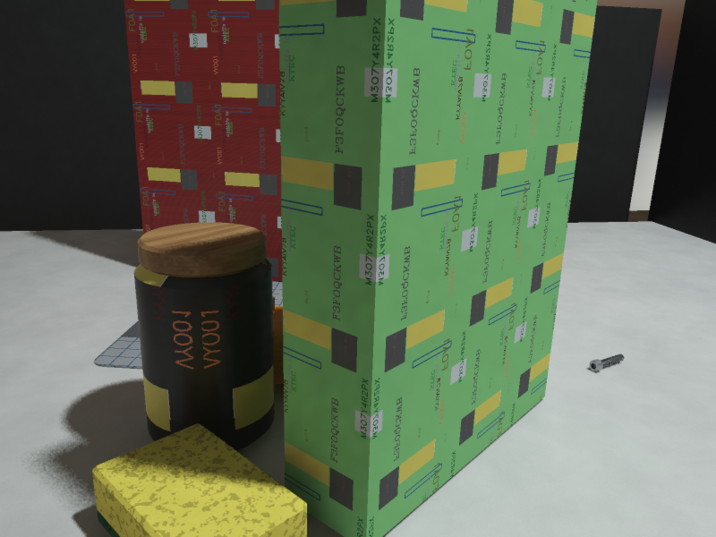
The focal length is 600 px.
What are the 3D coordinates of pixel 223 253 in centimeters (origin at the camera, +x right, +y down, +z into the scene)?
(-7.4, -0.8, 32.7)

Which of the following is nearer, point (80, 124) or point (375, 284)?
point (375, 284)

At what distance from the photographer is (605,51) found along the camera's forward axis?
3.421 feet

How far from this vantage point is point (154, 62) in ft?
2.080

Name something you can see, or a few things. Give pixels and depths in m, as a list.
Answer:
- bolt (605,362): 0.489 m
- jar (207,330): 0.333 m

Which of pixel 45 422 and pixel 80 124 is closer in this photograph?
pixel 45 422

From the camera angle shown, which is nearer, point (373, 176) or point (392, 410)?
point (373, 176)

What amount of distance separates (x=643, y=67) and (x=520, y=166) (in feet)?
2.944

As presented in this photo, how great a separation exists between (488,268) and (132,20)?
1.646 ft

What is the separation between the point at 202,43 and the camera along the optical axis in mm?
617

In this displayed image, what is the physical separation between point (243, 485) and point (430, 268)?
13.7 centimetres

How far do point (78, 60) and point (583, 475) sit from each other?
35.23 inches

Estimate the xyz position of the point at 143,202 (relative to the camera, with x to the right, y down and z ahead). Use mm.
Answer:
(-245, -75, 684)

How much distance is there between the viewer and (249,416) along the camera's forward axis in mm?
362

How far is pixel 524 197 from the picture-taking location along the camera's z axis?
34.1 cm

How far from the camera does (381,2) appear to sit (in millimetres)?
219

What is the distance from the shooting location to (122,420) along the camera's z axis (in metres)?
0.399

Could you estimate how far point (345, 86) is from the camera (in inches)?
9.37
